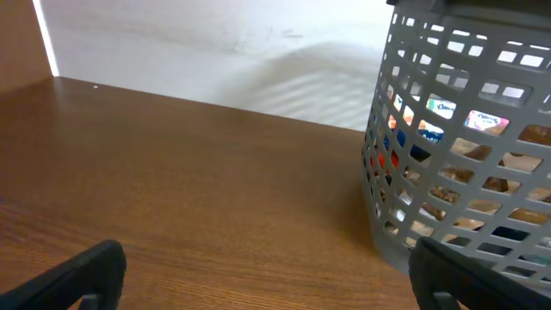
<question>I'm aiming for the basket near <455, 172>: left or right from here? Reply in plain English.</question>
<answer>Easy: right.</answer>
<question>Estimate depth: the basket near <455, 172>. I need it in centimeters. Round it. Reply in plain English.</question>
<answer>The basket near <455, 172> sits about 23 cm away.</answer>
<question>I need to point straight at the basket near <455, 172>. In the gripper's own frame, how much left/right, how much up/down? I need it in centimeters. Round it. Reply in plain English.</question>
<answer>Go 15 cm to the right and 4 cm down.</answer>
